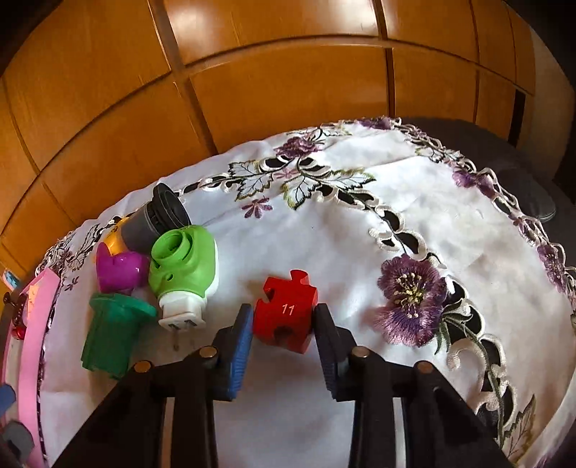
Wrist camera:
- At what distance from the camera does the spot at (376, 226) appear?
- 0.154m.
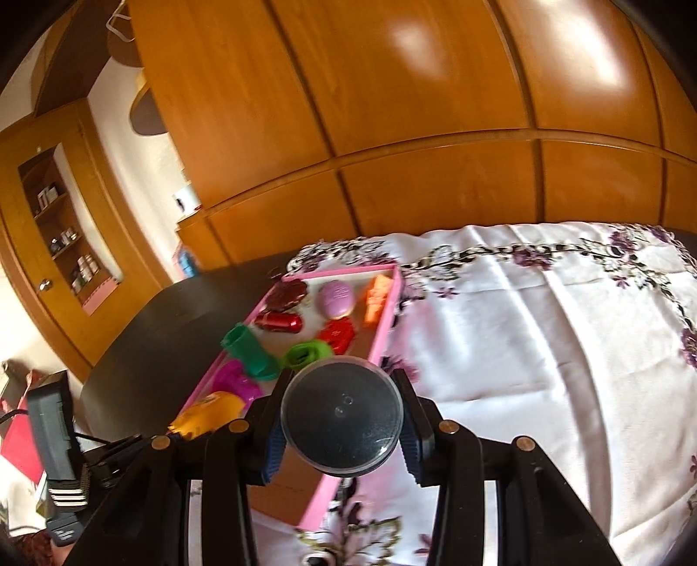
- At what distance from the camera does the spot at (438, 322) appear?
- 0.267m.
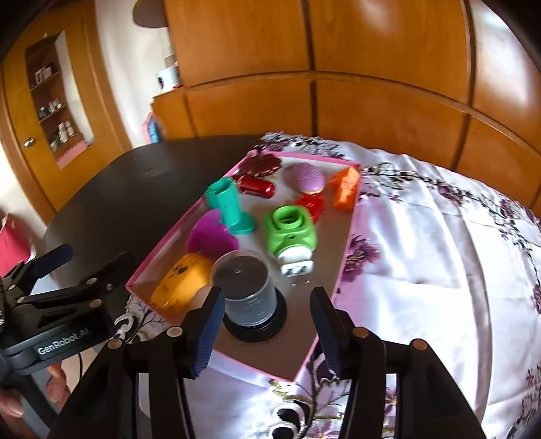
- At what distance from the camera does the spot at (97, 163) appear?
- 1.273m.
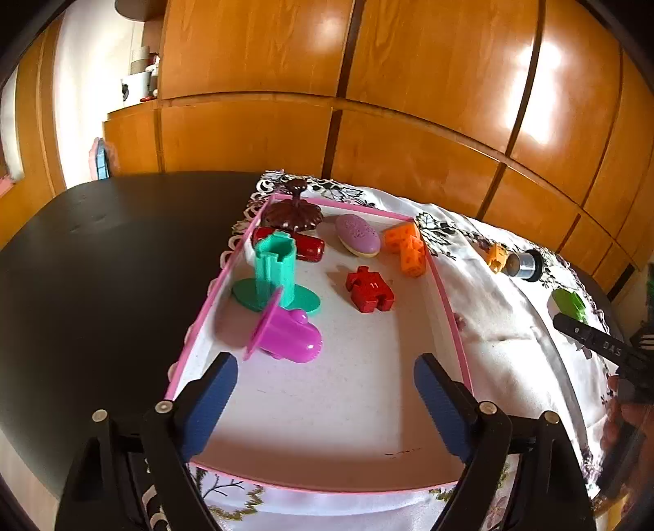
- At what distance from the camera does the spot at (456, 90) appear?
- 0.322m.
